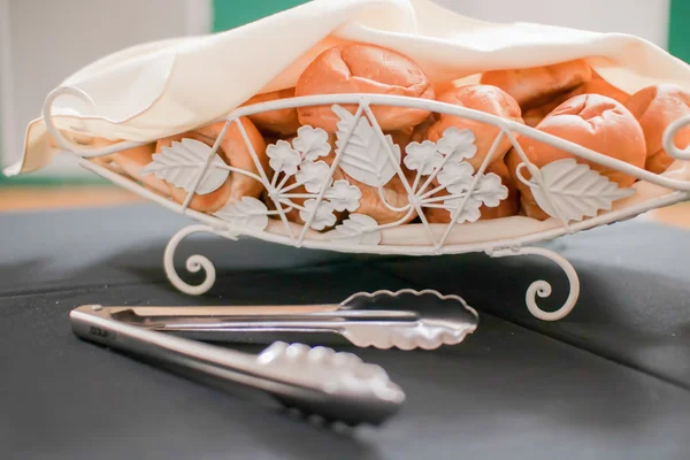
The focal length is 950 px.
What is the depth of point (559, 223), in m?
0.581
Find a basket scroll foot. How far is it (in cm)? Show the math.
Pixel: (543, 284)
Endpoints: (515, 247), (569, 312)
Apparent size = sqrt((569 - 515)**2 + (312 - 247)**2) = 85 px
Physical size ~ 5.2 cm
Depth = focal length * physical size / apparent size = 950 * 5.2 / 85 = 58.1 cm
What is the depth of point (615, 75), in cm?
66.7
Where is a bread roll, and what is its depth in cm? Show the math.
Pixel: (587, 132)
Endpoints: (511, 171), (636, 120)
Apparent size = sqrt((636 - 511)**2 + (171 - 120)**2) = 135 px
Physical size ~ 8.0 cm
Depth = focal length * physical size / apparent size = 950 * 8.0 / 135 = 56.3 cm
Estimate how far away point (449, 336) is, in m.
0.536
